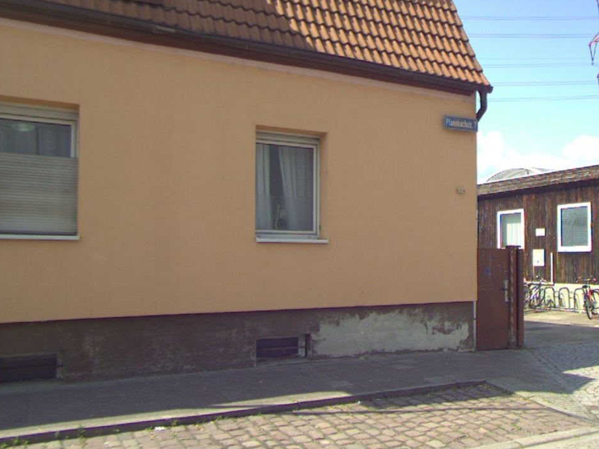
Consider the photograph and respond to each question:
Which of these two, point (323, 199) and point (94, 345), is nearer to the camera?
point (94, 345)

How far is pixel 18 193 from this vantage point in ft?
24.8

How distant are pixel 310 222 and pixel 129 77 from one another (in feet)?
9.61

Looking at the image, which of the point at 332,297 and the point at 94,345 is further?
the point at 332,297

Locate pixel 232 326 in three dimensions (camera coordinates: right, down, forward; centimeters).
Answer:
(-83, 126, 820)

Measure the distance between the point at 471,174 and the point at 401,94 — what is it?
1.66 meters

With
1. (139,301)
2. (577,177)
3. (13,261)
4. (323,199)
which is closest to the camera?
(13,261)

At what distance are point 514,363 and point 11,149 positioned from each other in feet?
22.5

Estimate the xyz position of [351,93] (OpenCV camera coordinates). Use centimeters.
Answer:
(76, -179, 890)

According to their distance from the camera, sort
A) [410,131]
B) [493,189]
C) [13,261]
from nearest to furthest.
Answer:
[13,261]
[410,131]
[493,189]

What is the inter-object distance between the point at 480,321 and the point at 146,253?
5466 mm

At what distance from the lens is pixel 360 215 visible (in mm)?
8907

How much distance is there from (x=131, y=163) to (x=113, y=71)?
3.43 ft

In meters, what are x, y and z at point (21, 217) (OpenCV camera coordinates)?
(-3.06, -0.07, 7.57)

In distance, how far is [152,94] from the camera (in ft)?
25.8

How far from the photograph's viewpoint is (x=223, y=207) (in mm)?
8130

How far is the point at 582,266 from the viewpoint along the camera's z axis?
17.6 m

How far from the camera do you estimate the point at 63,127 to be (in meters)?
7.82

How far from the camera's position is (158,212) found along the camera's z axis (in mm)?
7848

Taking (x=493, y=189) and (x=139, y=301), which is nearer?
(x=139, y=301)

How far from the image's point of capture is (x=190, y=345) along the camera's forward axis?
800 centimetres

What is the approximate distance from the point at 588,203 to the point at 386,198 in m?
11.0

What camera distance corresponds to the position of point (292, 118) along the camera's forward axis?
28.0 feet
